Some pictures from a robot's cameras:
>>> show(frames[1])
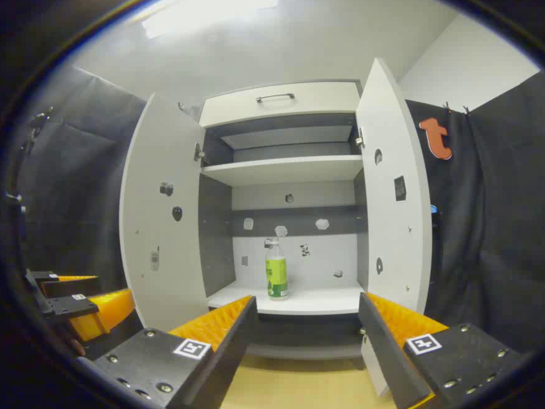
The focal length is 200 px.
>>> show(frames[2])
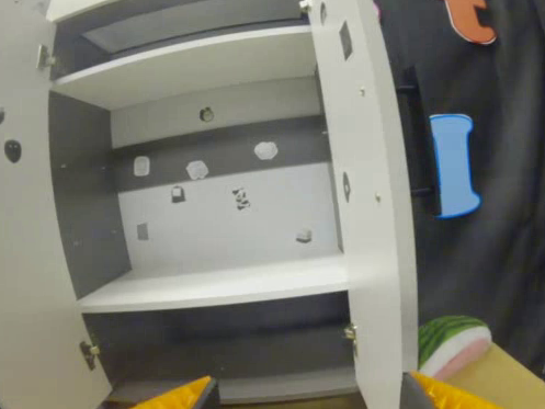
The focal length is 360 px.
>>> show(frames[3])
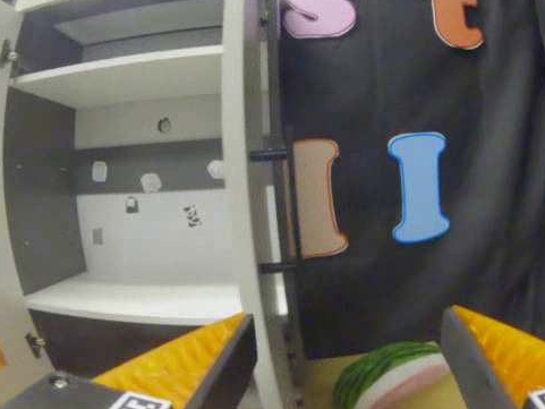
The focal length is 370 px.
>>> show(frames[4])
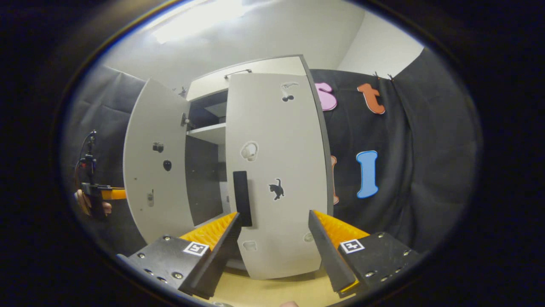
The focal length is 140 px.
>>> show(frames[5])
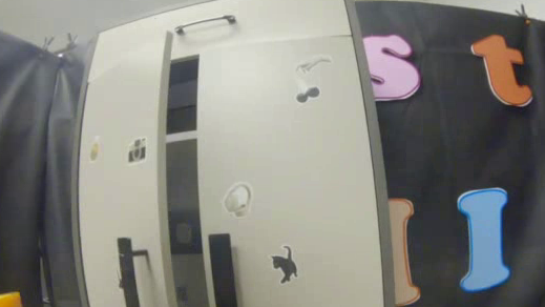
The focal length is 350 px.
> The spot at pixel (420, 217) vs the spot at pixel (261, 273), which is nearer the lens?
spot at pixel (261, 273)
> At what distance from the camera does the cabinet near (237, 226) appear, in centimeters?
47.9
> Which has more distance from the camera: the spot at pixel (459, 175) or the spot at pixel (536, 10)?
spot at pixel (536, 10)
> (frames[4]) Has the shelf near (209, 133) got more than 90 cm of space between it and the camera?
Nope
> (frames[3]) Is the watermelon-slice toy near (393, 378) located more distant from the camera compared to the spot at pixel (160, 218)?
Nope
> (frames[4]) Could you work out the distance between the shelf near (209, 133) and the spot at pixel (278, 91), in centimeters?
33.5
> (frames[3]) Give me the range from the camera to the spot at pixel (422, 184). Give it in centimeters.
86.3
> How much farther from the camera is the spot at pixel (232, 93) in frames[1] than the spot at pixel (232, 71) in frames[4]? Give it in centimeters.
11.9
